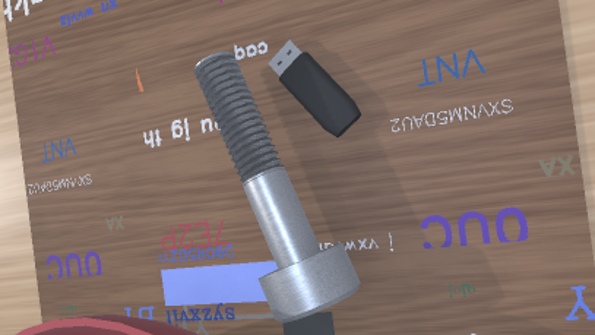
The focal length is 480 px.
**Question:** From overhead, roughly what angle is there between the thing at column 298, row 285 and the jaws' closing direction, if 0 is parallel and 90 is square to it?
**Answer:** 65 deg

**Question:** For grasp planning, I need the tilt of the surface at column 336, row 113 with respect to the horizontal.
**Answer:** 3 deg

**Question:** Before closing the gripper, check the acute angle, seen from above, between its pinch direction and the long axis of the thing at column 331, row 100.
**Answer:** 47 deg

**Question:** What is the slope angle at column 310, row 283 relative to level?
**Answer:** 21 deg

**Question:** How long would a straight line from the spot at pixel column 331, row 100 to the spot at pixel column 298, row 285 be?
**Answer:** 0.08 meters

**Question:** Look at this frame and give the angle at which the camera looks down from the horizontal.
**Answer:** 72 deg

